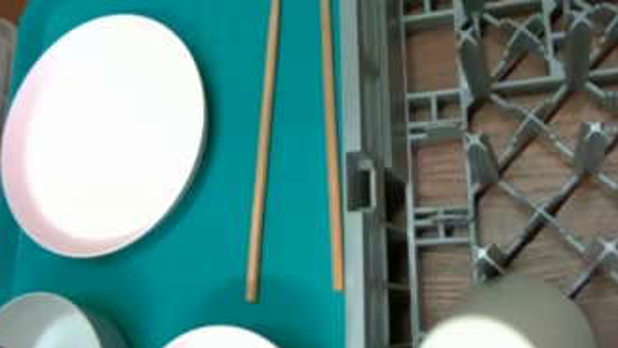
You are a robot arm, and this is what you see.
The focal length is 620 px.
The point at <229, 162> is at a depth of 43.2 centimeters.
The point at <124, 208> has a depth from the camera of 45.3 centimeters.
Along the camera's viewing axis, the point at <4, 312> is 42.2 centimeters out.
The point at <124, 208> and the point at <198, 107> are 9.4 centimeters apart.
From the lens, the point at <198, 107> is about 43.6 centimeters away.
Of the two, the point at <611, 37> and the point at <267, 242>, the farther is the point at <267, 242>.
